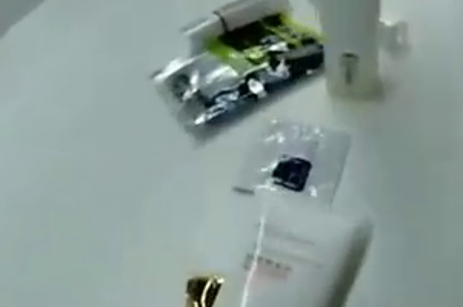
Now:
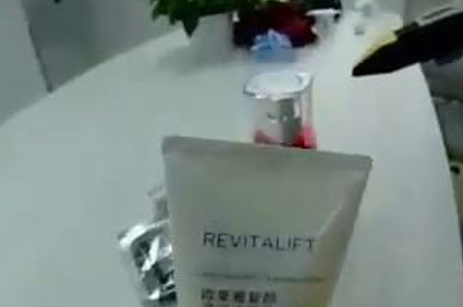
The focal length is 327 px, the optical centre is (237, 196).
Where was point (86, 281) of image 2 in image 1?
[119, 123]
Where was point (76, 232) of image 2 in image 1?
[103, 84]
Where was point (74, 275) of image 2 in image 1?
[104, 121]
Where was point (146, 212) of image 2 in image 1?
[181, 51]
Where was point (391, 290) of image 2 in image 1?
[459, 109]
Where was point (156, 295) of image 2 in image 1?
[201, 119]
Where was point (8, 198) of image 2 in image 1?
[24, 80]
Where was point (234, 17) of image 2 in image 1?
out of view
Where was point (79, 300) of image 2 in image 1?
[111, 142]
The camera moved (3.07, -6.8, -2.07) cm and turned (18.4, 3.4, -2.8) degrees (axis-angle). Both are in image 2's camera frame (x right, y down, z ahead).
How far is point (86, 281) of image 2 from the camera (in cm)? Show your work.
Same point in image 1: (119, 123)
Lens distortion: too large to triangulate
Estimated depth ≈ 29.6 cm
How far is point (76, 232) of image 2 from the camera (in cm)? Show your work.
Same point in image 1: (103, 84)
Lens distortion: too large to triangulate
Estimated depth ≈ 35.9 cm
